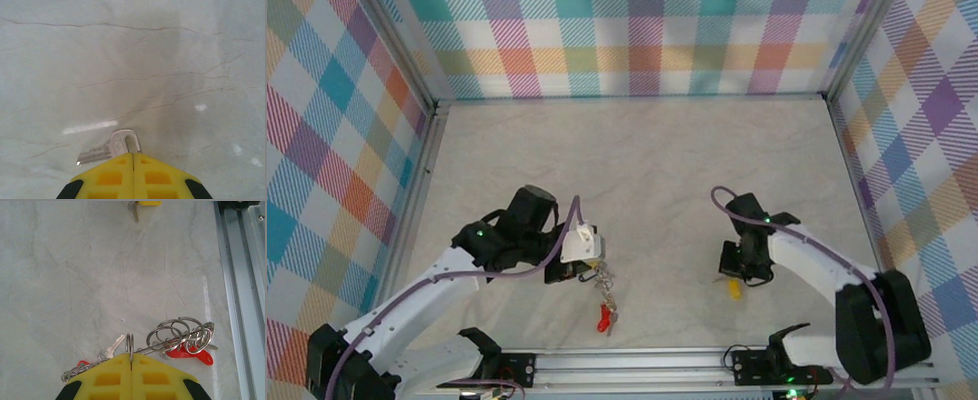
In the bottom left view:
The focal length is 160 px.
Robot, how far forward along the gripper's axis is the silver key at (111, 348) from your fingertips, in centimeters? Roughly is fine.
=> That'd be 12 cm.
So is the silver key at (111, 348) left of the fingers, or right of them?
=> Pretty sure it's left.
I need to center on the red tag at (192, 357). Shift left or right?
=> That's right.
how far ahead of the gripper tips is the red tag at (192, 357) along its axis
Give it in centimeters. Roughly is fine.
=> 10 cm from the fingertips.
